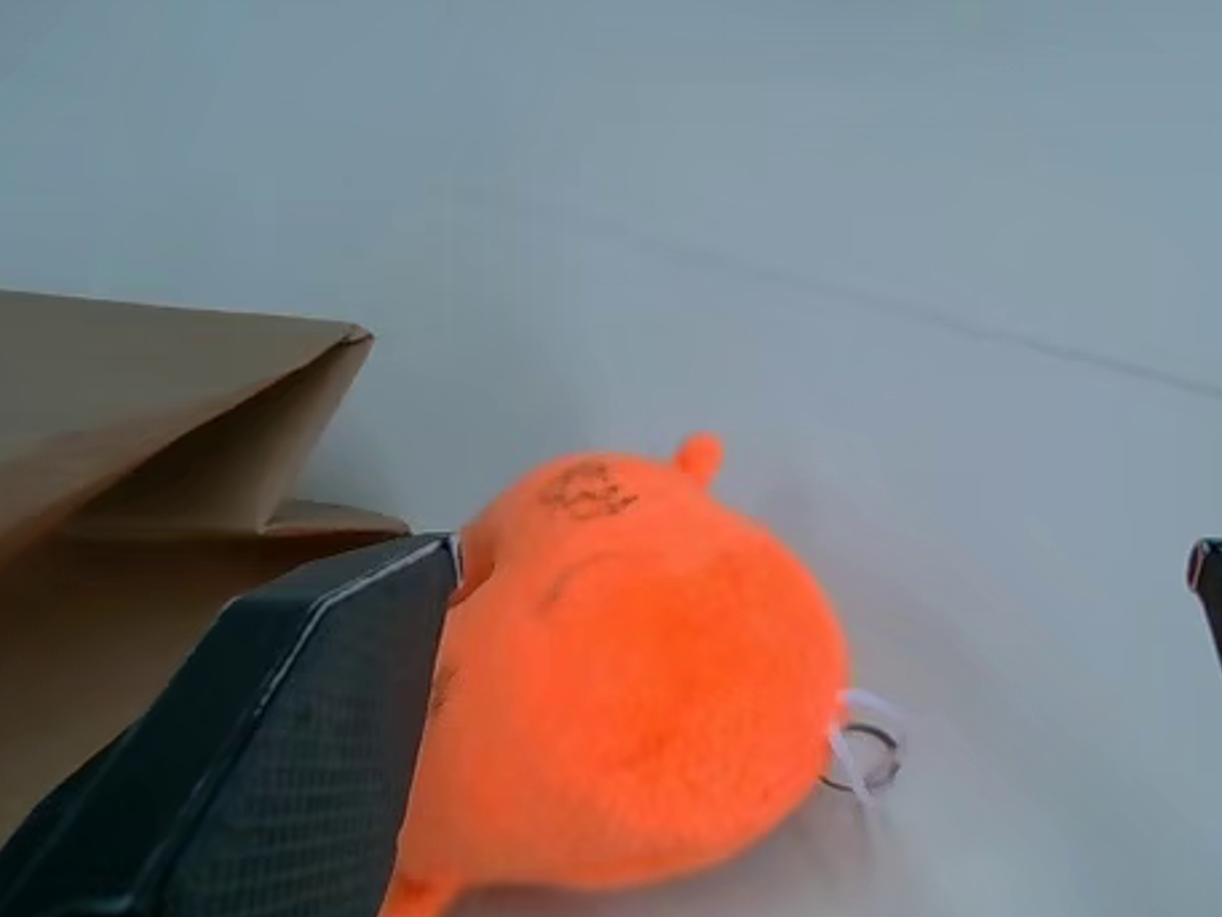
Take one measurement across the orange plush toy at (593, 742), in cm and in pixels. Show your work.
Real size: about 7.2 cm
Edge pixels: (517, 482), (635, 885)
Apparent size = sqrt((635 - 517)^2 + (885 - 482)^2) = 420 px
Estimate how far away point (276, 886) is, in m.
0.064
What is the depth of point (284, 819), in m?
0.065
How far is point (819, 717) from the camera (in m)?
0.177
